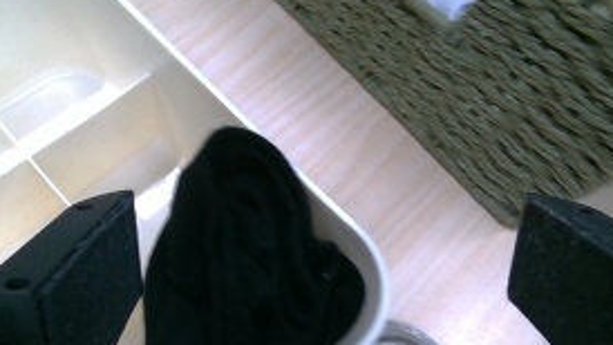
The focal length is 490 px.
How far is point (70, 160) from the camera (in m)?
0.197
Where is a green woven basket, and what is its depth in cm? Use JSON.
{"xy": [593, 72], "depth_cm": 16.5}
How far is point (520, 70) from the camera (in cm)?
18.7
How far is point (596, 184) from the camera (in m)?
0.195
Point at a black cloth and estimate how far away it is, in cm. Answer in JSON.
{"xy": [256, 290], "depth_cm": 14.4}
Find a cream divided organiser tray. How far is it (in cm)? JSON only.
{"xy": [14, 101], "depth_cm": 23.4}
